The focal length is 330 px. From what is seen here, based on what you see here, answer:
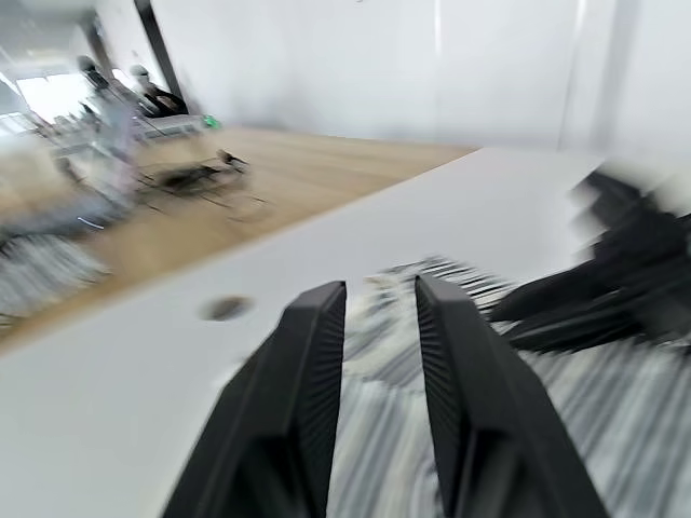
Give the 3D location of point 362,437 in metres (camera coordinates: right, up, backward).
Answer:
(0.002, -0.109, -0.221)

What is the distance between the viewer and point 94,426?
0.839 feet

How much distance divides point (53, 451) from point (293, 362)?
30.2 cm

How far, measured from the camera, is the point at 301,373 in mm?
60

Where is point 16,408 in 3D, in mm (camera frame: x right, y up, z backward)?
(-297, -114, -278)

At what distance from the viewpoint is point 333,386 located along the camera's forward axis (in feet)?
0.244

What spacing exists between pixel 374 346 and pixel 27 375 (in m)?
0.335

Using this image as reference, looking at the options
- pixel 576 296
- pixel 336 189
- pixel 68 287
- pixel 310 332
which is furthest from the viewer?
pixel 336 189

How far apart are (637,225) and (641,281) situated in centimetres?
2.8

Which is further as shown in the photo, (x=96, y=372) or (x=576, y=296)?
(x=96, y=372)

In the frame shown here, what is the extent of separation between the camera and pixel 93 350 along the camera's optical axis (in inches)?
13.09

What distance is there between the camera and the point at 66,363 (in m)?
0.321

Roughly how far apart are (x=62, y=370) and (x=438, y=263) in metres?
0.407

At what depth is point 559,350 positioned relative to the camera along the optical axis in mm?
183

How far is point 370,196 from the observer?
612 millimetres

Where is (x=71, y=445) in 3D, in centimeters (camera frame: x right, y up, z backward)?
(-21.6, -12.6, -24.3)

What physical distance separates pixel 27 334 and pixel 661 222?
0.565m

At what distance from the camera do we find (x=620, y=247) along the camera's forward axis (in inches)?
6.74

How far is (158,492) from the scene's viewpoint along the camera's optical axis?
0.207 m

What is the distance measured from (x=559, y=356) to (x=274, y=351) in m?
0.267

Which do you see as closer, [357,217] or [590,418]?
[590,418]

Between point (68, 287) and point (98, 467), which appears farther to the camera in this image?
point (68, 287)

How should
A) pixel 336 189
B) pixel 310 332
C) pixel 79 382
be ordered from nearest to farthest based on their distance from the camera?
1. pixel 310 332
2. pixel 79 382
3. pixel 336 189
